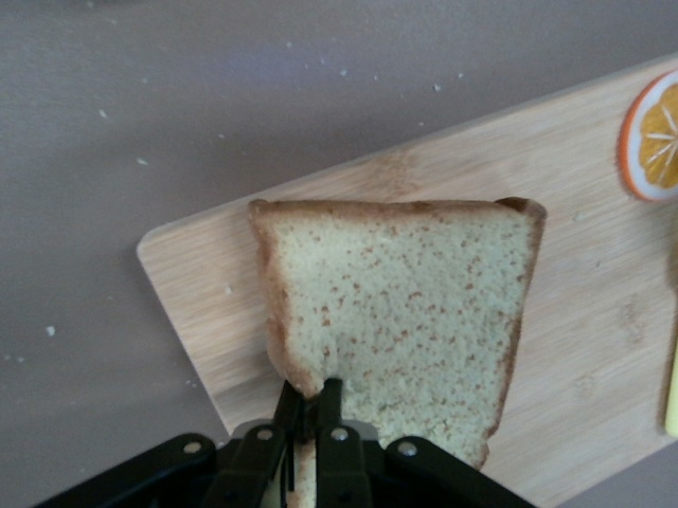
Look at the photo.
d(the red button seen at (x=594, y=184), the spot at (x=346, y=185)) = red button not visible
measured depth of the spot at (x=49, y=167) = 13.8 cm
